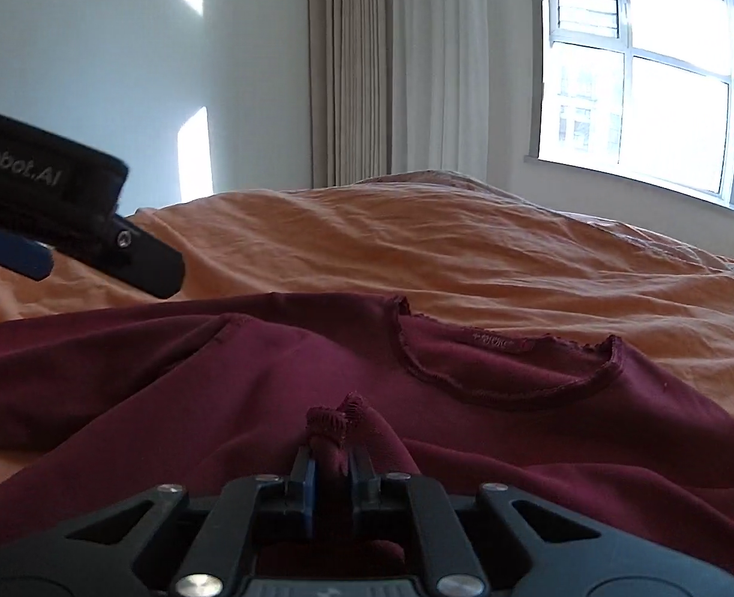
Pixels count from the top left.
The camera is separated from the surface at (547, 133) by 2.4 metres.
From where the picture was taken, the surface at (239, 245) is about 0.5 metres away.
The surface at (383, 99) lies at roughly 2.5 metres from the camera.
distance from the neckline at pixel (501, 379) to the surface at (511, 110) is roughly 2.5 metres
The depth at the surface at (511, 110) is 2.3 metres.
The depth at the surface at (314, 80) is 2.6 metres.
The surface at (168, 156) lies at roughly 1.8 metres from the camera.
